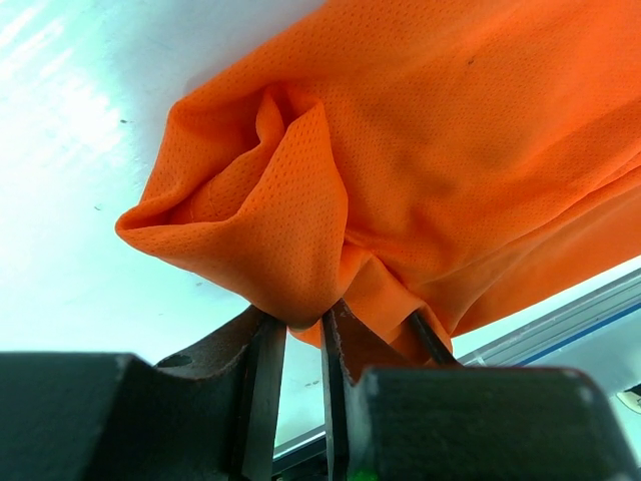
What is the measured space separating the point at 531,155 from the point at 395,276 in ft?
0.22

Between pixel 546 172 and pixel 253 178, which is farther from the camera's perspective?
pixel 546 172

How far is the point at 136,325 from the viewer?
157mm

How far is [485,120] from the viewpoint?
0.397 ft

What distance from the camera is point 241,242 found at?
0.10 meters

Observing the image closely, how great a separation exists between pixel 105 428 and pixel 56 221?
0.333 ft

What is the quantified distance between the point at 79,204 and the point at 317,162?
0.224ft

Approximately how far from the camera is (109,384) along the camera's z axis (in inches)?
1.27

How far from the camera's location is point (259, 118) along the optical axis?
10.0 centimetres

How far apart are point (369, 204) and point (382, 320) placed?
65 mm

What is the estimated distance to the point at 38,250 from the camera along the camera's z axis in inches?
4.59

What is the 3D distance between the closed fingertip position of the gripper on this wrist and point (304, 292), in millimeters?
30

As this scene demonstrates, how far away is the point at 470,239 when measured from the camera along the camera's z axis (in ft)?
0.50

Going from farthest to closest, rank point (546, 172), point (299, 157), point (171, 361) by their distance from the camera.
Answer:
point (546, 172) → point (299, 157) → point (171, 361)

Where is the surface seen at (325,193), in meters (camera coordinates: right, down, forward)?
(0.002, -0.013, 0.106)

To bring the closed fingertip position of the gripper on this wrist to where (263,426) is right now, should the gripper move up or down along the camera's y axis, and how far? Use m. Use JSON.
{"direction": "down", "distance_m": 0.024}

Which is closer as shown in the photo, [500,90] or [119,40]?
[119,40]

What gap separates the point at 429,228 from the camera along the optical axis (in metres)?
0.15

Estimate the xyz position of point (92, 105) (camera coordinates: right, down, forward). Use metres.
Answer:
(-0.053, -0.032, 0.092)

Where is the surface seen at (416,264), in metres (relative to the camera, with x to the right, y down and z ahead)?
(0.039, 0.008, 0.157)

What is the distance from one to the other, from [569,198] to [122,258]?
0.546 ft

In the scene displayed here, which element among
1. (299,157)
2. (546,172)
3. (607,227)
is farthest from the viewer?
(607,227)

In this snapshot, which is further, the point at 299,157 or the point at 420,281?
the point at 420,281

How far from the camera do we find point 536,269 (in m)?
0.21

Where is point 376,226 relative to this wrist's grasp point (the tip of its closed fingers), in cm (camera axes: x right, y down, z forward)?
(2.6, -2.3, -0.9)

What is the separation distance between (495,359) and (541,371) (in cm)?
33.2

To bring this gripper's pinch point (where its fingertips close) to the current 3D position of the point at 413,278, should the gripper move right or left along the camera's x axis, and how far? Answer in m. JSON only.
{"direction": "right", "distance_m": 0.046}
